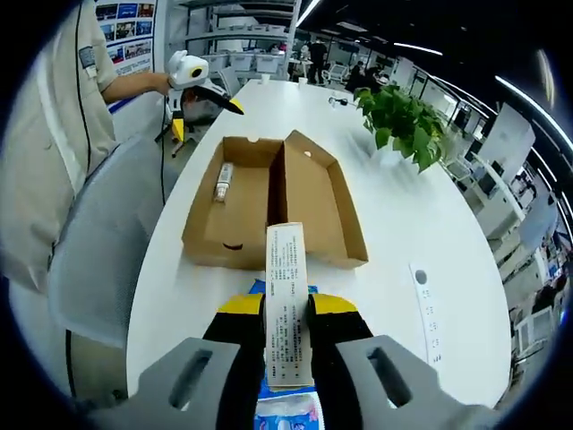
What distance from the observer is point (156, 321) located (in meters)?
0.216

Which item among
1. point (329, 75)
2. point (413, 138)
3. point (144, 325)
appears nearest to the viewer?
point (144, 325)

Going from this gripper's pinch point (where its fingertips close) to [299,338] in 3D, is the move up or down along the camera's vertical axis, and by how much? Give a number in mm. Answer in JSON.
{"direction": "down", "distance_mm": 18}

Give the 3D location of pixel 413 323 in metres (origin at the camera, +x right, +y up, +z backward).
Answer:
(0.257, -0.230, -0.272)

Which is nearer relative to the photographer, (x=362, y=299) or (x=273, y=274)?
(x=273, y=274)

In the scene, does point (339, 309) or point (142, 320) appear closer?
point (339, 309)

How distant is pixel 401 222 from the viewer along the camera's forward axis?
0.449 meters

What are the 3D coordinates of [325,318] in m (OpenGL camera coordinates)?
(0.018, -0.051, -0.079)

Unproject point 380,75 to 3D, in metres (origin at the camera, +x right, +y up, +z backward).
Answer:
(2.833, 4.175, -4.155)

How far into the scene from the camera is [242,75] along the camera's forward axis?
178.4 centimetres

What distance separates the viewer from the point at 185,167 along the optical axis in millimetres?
459

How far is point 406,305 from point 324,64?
18.925ft

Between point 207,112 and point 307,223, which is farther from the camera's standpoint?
point 207,112

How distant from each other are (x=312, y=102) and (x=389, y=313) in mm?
1112

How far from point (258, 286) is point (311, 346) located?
0.176 meters

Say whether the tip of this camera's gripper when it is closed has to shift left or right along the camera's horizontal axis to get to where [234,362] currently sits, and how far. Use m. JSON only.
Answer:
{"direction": "left", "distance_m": 0.030}

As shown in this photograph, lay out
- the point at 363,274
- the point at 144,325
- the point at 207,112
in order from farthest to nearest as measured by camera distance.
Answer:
the point at 207,112, the point at 363,274, the point at 144,325

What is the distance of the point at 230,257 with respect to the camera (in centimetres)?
27.2

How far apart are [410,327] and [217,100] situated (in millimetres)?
657

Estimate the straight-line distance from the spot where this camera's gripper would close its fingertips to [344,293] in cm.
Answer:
22.3

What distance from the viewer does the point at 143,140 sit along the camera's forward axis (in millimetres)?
318

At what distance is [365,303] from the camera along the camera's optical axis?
29.9cm

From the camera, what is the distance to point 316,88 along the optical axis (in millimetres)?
1343

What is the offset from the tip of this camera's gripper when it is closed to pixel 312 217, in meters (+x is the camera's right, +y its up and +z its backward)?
(0.032, 0.046, -0.206)

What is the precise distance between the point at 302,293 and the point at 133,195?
1.346ft

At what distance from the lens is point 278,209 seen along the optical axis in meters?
0.354

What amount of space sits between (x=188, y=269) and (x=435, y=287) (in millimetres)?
547
